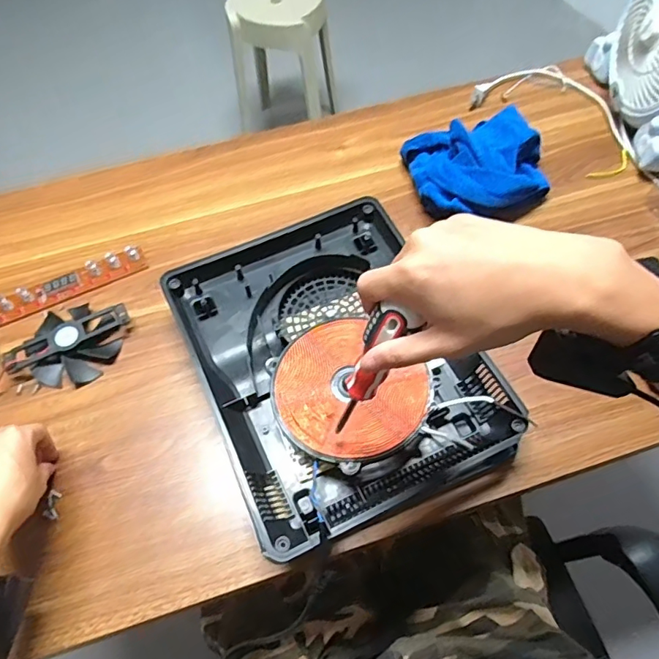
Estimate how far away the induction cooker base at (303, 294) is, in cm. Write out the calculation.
Endpoints: (298, 223), (407, 509)
Actual size ≈ 32.9 cm
Apparent size = √((407 − 298)² + (509 − 223)²) = 306 px
Focal length ≈ 510 px
Distance from the camera = focal length × actual size ÷ apparent size = 510 × 32.9 ÷ 306 = 54.8 cm
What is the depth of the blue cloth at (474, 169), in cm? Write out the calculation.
Endpoints: (408, 174), (541, 139)
Actual size ≈ 17.7 cm
Apparent size = √((541 − 408)² + (174 − 139)²) = 138 px
Distance from the camera = focal length × actual size ÷ apparent size = 510 × 17.7 ÷ 138 = 65.4 cm
